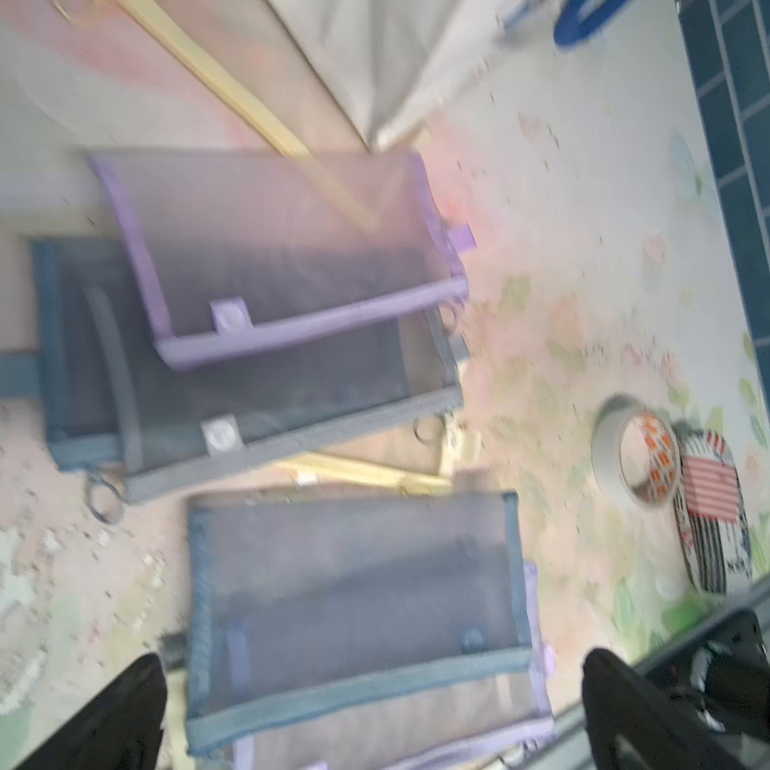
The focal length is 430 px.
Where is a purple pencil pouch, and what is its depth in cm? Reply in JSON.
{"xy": [278, 249], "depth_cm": 30.3}
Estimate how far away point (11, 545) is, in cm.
22.8
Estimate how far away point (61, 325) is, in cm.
24.7
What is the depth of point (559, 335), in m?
0.414
